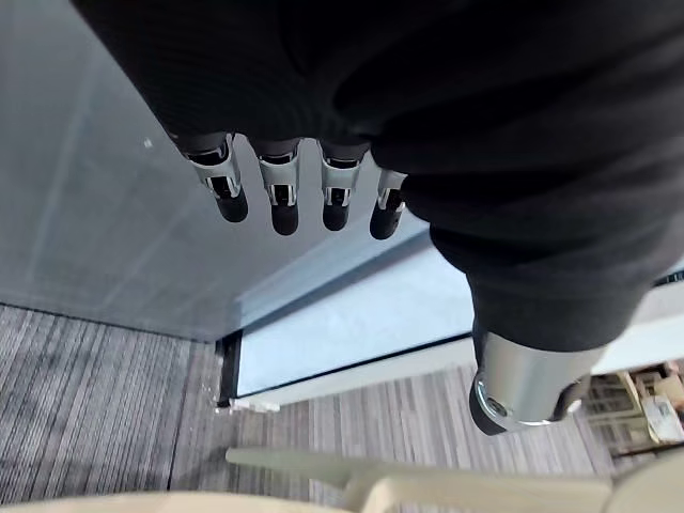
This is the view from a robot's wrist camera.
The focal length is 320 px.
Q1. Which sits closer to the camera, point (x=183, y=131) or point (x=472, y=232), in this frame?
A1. point (x=472, y=232)

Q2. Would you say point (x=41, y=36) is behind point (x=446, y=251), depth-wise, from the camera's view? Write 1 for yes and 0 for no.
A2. 1

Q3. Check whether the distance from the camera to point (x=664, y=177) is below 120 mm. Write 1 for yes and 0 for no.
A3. 1

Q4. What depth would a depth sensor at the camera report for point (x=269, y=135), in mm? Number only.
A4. 90

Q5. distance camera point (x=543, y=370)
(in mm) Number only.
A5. 110

